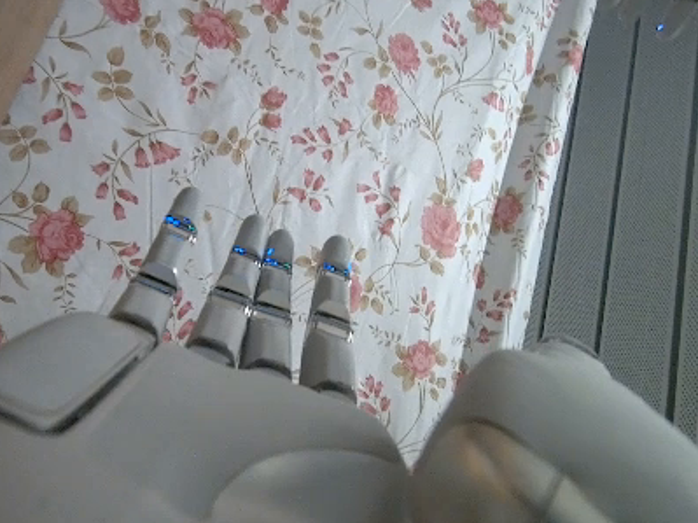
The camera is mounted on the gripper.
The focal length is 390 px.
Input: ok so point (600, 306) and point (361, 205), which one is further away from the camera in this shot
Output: Point (600, 306)
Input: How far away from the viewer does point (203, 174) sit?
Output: 50.2 cm
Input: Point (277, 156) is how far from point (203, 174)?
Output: 10.9 cm
